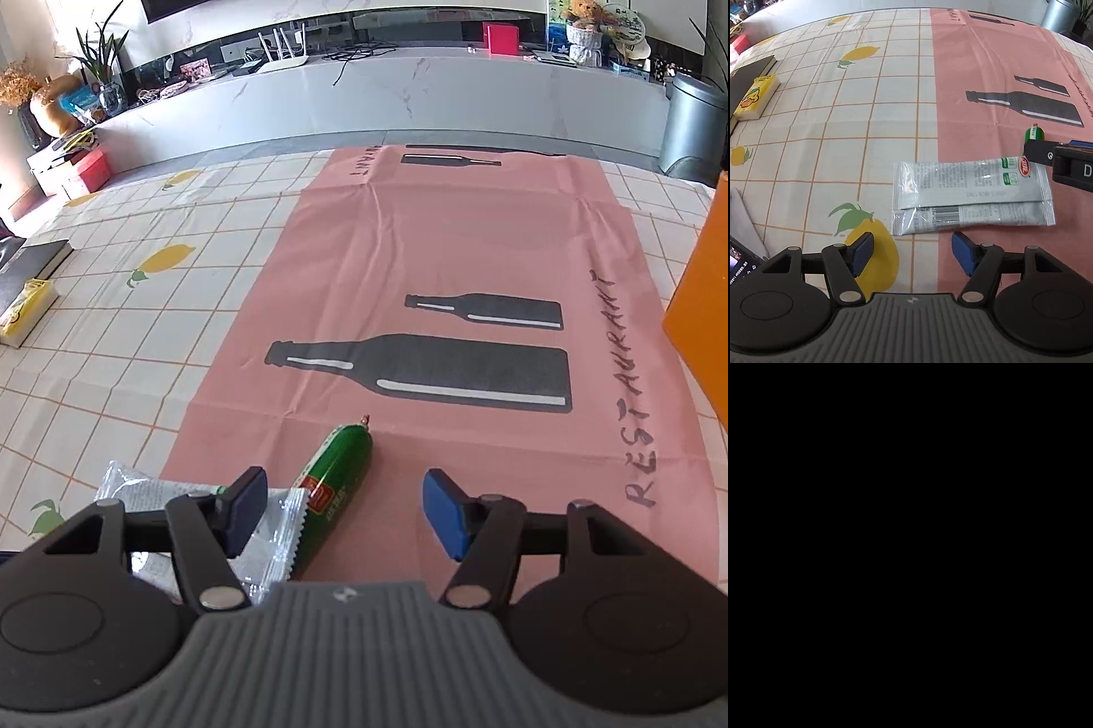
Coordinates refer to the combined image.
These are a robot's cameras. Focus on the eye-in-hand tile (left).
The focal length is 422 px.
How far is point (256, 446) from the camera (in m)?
0.211
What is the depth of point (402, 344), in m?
0.237
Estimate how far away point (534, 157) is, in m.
0.358
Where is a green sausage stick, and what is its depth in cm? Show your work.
Location: (338, 483)
Edges: (299, 476), (345, 505)
Size in the image = √((345 - 299)² + (505 - 476)²) = 54 px
Actual size ≈ 2.4 cm
Distance from the camera = focal length × actual size / size in the image = 422 × 2.4 / 54 = 18.8 cm
